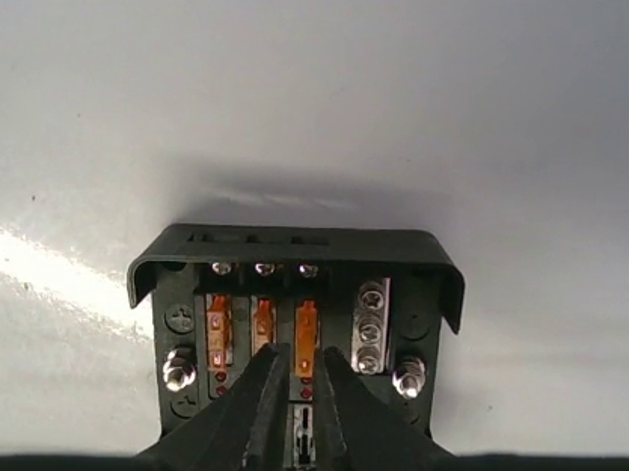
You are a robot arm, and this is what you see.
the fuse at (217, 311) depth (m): 0.16
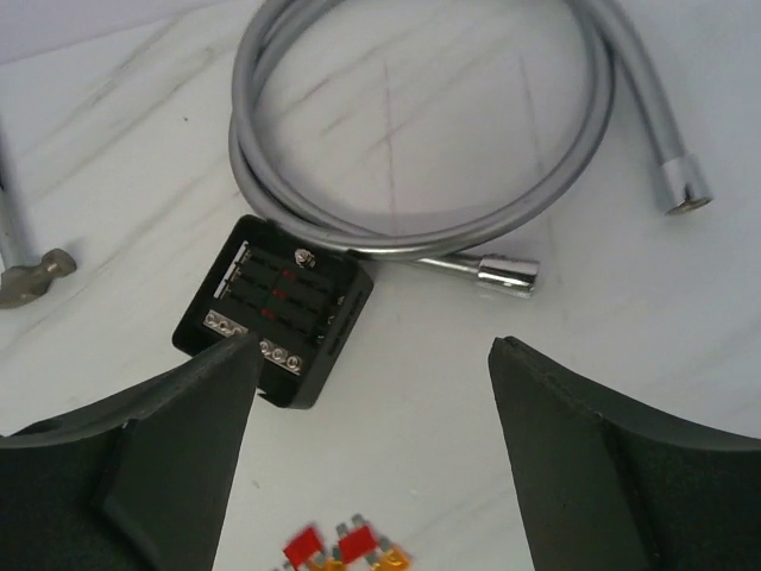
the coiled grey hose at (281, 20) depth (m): 0.34
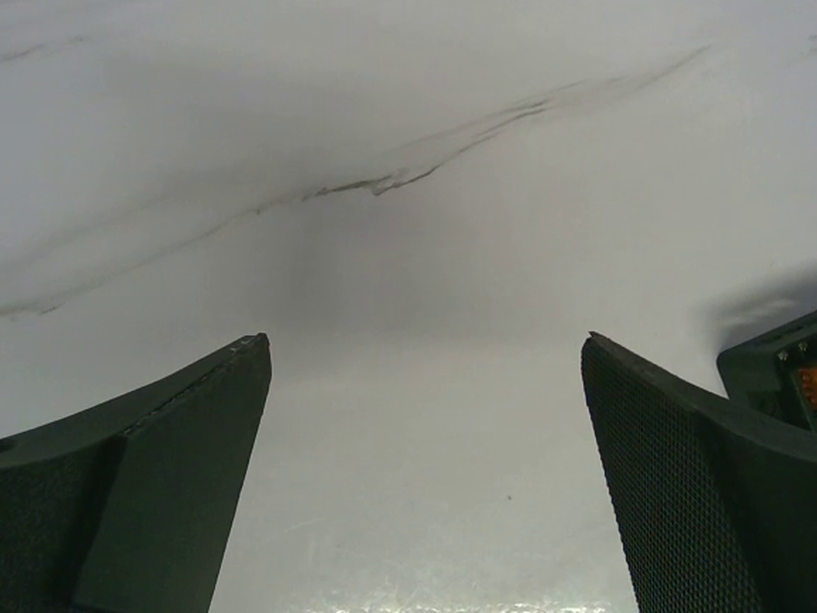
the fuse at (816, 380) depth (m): 0.24
